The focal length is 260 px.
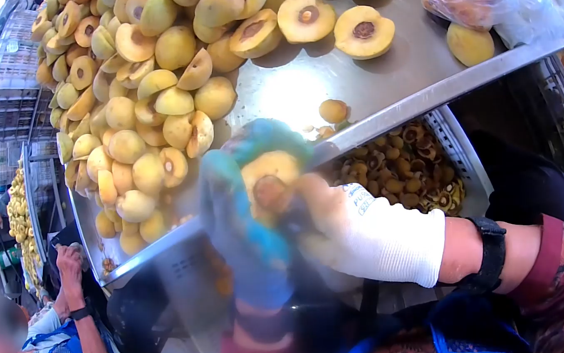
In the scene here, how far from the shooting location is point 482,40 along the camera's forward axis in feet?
0.608

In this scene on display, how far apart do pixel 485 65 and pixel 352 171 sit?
368 millimetres

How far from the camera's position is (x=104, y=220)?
0.511 meters

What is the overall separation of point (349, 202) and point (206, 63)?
26.1cm

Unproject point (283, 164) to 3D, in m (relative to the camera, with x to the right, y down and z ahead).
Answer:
(0.001, -0.009, 0.202)

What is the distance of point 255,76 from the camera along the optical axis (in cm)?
32.4

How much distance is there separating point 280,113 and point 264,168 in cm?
14.1

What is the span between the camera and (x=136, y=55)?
300 millimetres

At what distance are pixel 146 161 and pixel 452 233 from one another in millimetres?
390

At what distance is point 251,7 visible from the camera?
266 millimetres

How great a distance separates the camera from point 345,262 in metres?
0.171

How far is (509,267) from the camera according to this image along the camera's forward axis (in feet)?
0.401

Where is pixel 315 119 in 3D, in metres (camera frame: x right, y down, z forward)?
(0.039, -0.067, 0.295)

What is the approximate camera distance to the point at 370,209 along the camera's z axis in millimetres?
174

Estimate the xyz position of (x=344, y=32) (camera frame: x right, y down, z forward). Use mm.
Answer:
(62, -156, 238)

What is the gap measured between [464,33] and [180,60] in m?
0.358

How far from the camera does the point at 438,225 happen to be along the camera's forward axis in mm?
158

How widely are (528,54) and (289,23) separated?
275 millimetres
